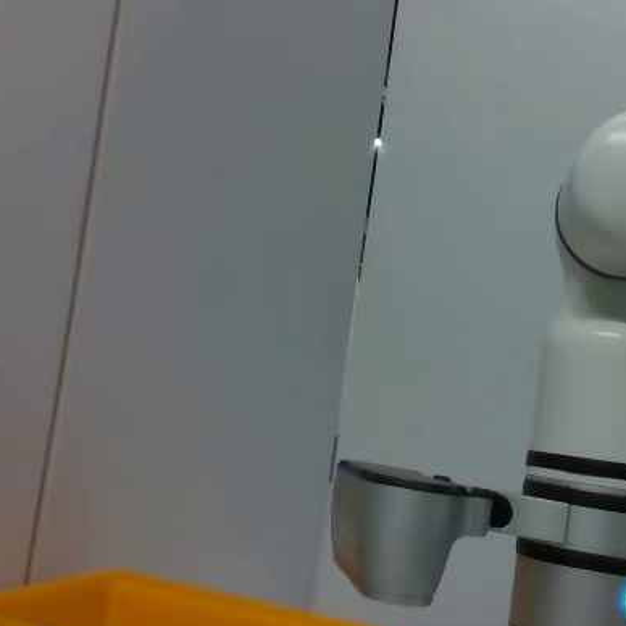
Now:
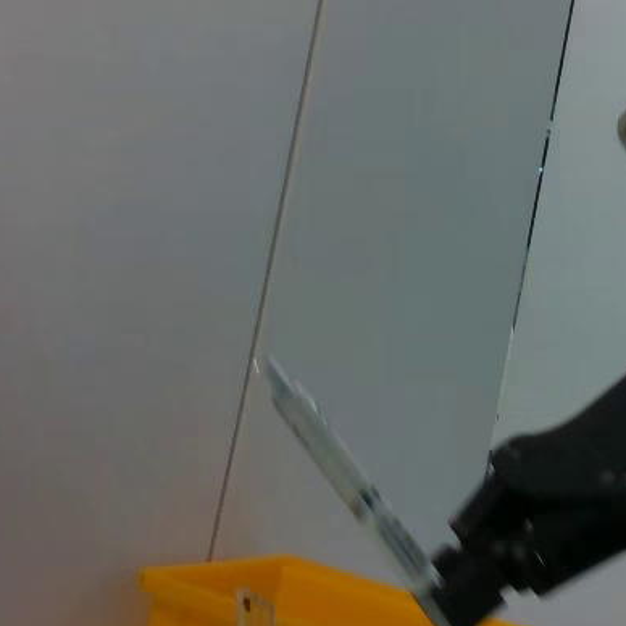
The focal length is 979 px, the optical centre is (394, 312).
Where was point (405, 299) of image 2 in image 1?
[239, 285]
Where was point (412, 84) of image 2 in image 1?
[233, 57]
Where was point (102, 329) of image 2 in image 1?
out of view
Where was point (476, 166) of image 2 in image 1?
[309, 143]
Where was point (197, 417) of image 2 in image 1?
[3, 428]
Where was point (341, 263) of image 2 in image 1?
[164, 251]
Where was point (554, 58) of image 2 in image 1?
[384, 30]
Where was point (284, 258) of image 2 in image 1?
[98, 249]
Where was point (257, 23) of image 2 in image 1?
out of view
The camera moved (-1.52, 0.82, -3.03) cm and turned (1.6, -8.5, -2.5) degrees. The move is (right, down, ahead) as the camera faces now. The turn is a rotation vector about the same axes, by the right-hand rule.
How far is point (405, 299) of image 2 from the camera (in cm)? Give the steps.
Match in image 1: (239, 285)
Lens distortion: small
Without the rotation = (239, 285) rotated by (-1.6, 8.5, 2.5) degrees = (386, 309)
Shift in x = 386 - 405 = -19 px
Pixels from centre = 386 - 394 = -8 px
Depth = (focal length * move right - pixels from centre * move ahead) / shift = (979 * (-1.52) - (-8) * (-3.03)) / (-19) = (-1488.08 - 24.24) / (-19) = -1512.32 / (-19) = 79.6 cm
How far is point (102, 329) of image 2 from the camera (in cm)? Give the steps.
Match in image 1: out of view, so can't triangulate
Estimated depth ≈ 53.0 cm
